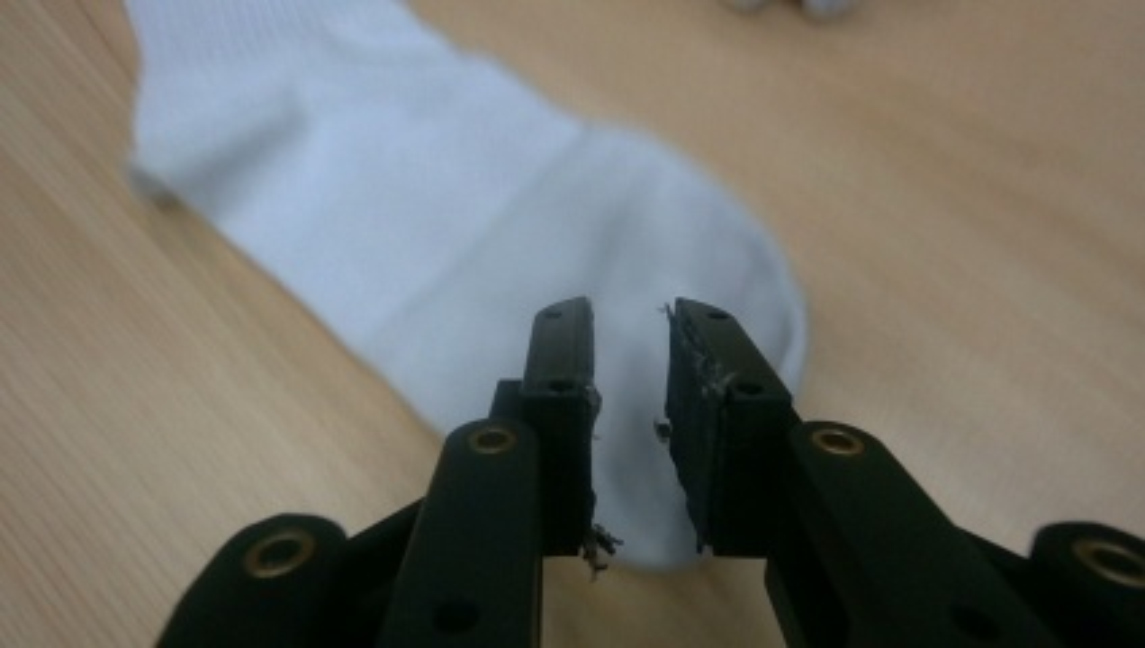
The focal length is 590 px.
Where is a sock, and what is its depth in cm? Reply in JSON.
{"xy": [438, 206], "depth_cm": 14.7}
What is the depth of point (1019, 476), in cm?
12.3
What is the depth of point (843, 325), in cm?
13.5
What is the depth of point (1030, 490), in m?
0.12
